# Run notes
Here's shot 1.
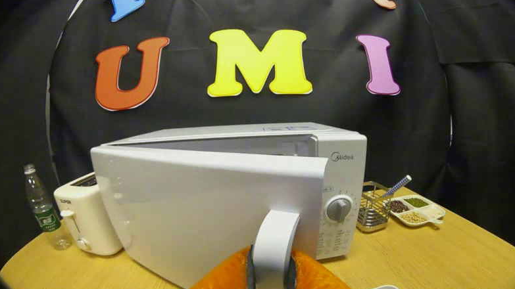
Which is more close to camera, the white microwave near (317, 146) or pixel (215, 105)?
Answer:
white microwave near (317, 146)
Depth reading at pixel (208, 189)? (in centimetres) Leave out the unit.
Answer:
14.4
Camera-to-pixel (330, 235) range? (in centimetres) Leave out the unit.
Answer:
28.1
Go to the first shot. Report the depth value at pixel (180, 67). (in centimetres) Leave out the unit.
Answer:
63.3
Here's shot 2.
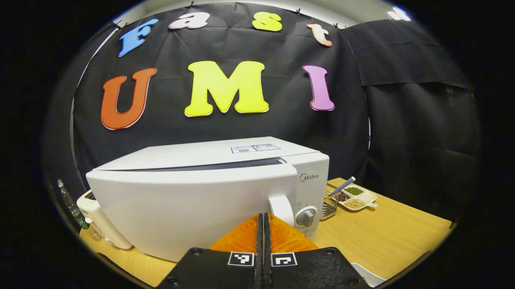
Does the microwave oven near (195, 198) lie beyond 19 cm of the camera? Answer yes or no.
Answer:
no
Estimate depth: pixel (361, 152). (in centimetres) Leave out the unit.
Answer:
74.1
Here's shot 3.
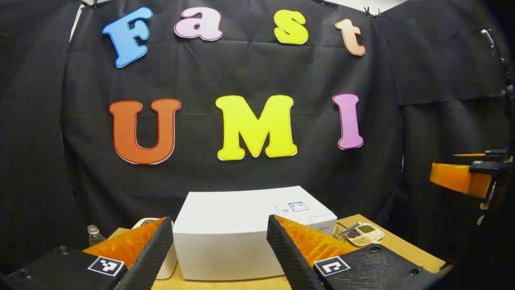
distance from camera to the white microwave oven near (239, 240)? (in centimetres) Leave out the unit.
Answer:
39.4
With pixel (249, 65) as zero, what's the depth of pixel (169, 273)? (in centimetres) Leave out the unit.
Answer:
-37.1
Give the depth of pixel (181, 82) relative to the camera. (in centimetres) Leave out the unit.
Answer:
73.1
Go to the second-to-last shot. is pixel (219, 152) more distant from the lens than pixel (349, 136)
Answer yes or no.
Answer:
no
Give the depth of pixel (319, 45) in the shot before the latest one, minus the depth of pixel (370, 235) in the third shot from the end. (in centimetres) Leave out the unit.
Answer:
29.6
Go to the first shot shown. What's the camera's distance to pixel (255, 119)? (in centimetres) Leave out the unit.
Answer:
67.4
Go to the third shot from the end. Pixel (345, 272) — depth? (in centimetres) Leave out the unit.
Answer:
26.4
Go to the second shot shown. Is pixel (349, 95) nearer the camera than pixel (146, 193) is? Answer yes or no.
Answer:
no
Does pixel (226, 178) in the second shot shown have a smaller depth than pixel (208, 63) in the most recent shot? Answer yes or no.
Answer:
yes
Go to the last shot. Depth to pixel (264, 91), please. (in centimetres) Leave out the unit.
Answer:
82.2
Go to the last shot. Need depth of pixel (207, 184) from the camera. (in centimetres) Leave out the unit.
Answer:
78.1
